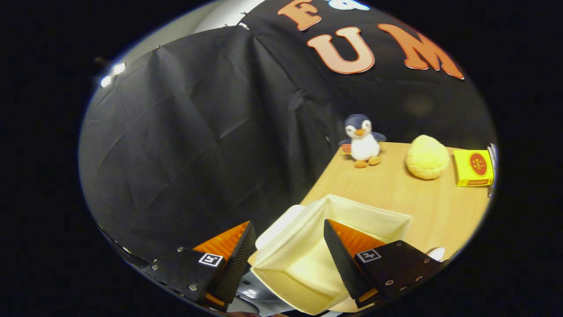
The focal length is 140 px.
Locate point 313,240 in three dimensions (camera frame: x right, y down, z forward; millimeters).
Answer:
(75, 239, 338)

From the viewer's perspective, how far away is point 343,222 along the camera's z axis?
35.6 centimetres

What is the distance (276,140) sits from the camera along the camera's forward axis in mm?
845

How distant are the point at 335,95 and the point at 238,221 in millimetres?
989

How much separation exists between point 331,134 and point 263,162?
0.47m

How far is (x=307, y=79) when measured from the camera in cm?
70.2

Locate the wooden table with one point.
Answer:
[422,207]

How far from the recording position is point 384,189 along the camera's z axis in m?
0.41

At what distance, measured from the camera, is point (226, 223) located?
70.8 cm

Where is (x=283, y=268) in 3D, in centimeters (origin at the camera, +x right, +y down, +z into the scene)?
(-0.8, 32.5, 29.4)

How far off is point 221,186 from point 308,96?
77.1 centimetres

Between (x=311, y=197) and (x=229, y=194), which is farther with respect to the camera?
(x=229, y=194)

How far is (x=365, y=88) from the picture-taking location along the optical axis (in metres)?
0.53

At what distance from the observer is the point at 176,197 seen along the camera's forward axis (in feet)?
1.75

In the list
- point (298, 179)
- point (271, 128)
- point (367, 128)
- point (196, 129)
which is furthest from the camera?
point (298, 179)

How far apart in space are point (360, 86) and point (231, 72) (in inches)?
26.32

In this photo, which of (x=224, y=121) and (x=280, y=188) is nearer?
(x=224, y=121)

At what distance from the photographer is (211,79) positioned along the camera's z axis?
0.53 metres
